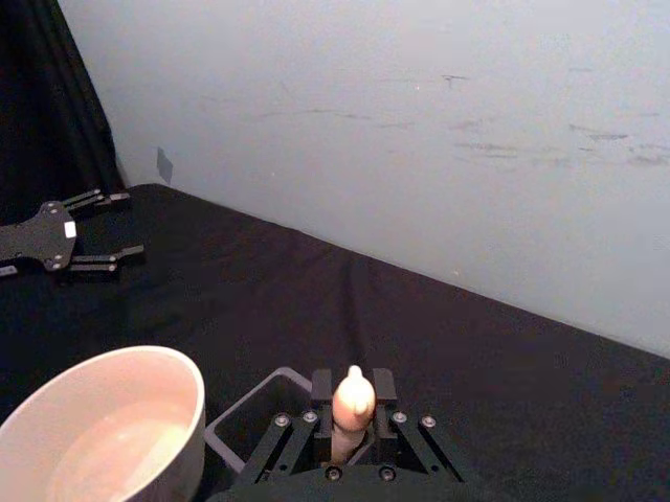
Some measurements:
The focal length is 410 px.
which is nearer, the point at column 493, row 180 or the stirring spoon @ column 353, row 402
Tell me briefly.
The closer one is the stirring spoon @ column 353, row 402.

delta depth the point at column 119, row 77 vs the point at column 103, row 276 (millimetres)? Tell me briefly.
Around 423 mm deeper.

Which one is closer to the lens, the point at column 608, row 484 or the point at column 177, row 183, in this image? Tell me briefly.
The point at column 608, row 484.

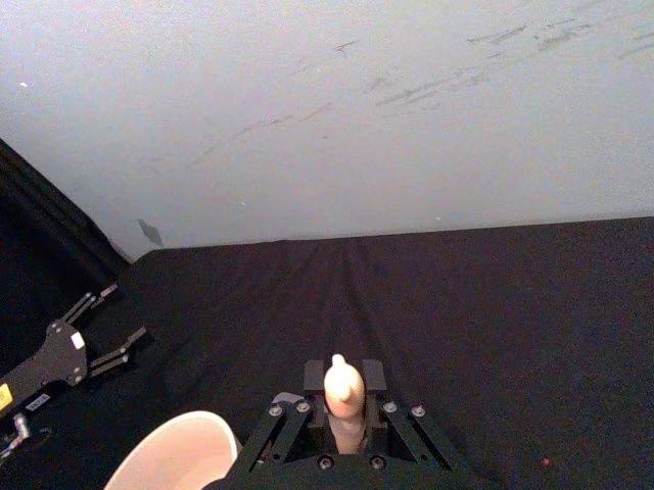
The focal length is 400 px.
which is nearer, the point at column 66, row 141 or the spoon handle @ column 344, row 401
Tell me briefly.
The closer one is the spoon handle @ column 344, row 401.

